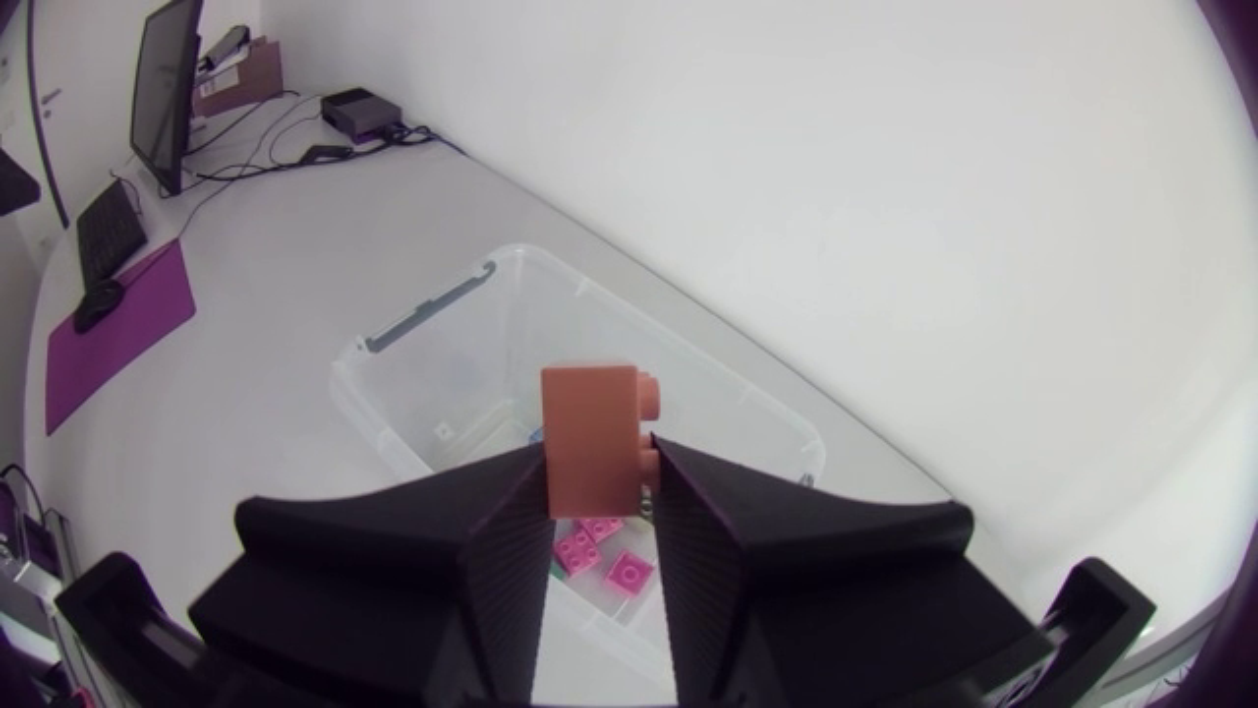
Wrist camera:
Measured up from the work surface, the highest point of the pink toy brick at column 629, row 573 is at 28 mm.
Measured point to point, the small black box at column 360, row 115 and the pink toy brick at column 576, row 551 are 908 mm apart.
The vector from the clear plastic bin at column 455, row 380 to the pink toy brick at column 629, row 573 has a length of 218 mm.
